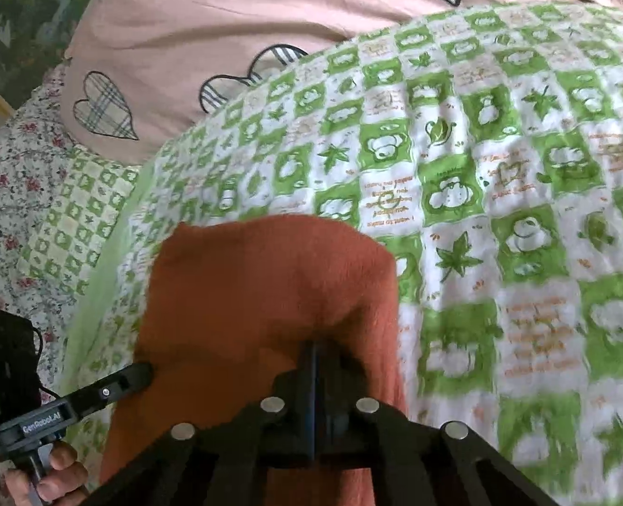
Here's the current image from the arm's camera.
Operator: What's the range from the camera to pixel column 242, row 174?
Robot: roughly 27.0 centimeters
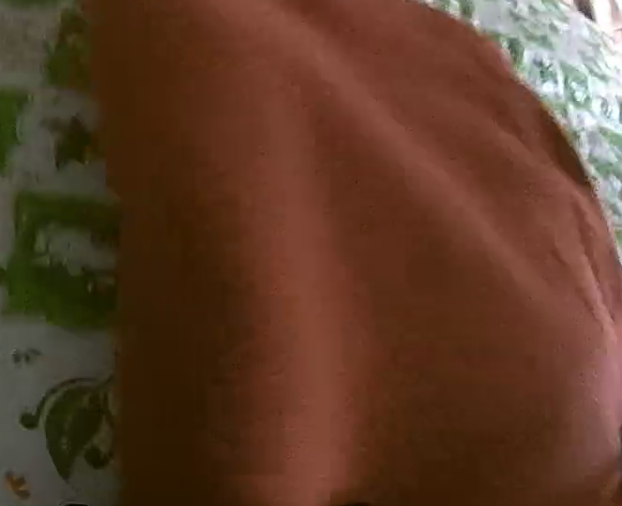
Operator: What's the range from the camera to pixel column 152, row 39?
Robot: roughly 16.1 centimeters
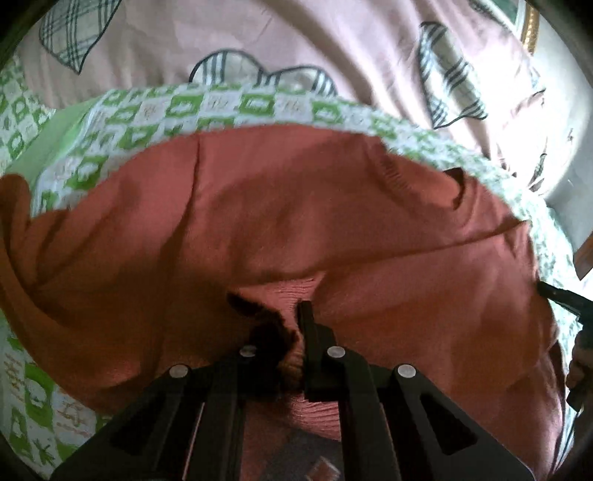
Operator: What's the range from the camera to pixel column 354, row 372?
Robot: roughly 6.7 centimeters
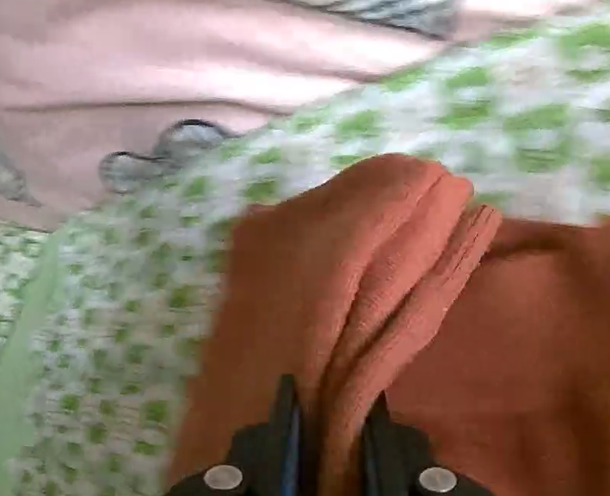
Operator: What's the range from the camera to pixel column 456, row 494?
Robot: roughly 7.0 centimeters
